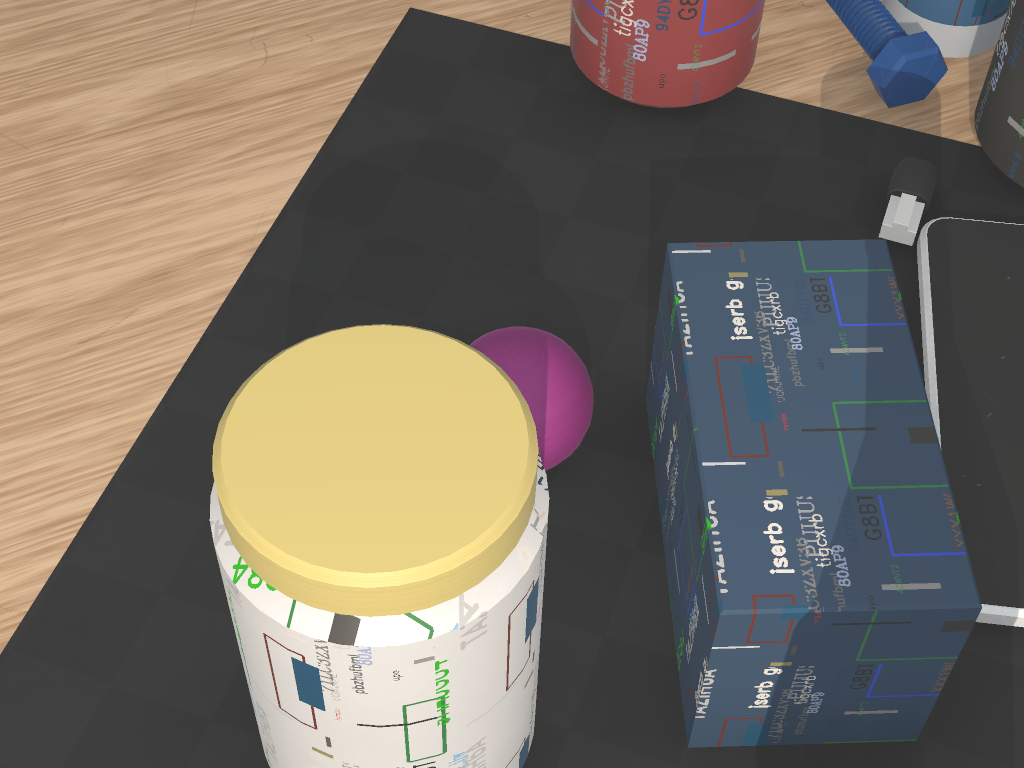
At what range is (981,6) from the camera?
1.890ft

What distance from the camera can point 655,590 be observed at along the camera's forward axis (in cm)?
44.5

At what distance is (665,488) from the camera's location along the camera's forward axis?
447 millimetres

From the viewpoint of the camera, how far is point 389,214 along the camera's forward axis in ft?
1.76

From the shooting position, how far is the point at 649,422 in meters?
0.48

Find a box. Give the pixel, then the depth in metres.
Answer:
(801, 497), 0.380 metres

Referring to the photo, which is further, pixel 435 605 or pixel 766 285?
pixel 766 285

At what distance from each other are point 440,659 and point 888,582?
112 millimetres

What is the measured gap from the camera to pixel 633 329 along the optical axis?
1.660ft

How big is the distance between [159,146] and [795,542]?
29.3 cm

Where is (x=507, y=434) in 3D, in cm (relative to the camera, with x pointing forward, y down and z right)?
(32.1, 1.0, -0.1)

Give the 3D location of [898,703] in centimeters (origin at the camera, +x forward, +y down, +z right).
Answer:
(39.9, 8.2, 9.9)

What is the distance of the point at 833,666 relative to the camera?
0.38 metres

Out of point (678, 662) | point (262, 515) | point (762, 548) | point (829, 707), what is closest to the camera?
point (262, 515)

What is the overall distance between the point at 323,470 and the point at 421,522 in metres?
0.02

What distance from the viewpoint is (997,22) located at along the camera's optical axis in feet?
1.93

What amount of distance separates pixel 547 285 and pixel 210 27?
0.599ft

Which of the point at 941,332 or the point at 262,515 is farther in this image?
the point at 941,332
